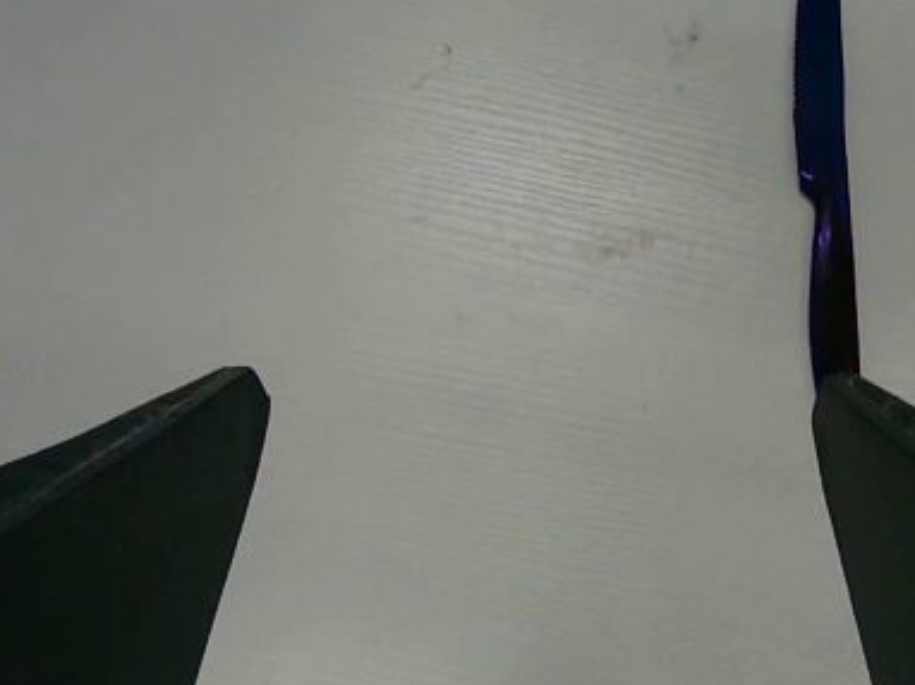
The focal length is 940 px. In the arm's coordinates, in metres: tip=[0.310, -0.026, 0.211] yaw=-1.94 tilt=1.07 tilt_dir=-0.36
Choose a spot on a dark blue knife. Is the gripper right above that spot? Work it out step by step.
Dark blue knife: pixel (817, 5)
Where the gripper would land: (563, 431)
Gap right in the image: about 0.096 m
Gap up in the image: about 0.162 m
Image right, in the arm's axes = (cos(yaw), sin(yaw)) = (cos(-1.94), sin(-1.94)) = (-0.361, -0.933)
Image up, in the arm's axes = (-sin(yaw), cos(yaw)) = (0.933, -0.361)
Move = gap right * image right + gap up * image up = 0.096 * (-0.361, -0.933) + 0.162 * (0.933, -0.361) = (0.116, -0.148) m
Goal = tip + move = (0.310, -0.026) + (0.116, -0.148) = (0.426, -0.174) m
Length of the move = sqrt(0.116^2 + (-0.148)^2) = 0.188 m
Lined up (within 0.02 m)? 0.188 >= 0.02, so no
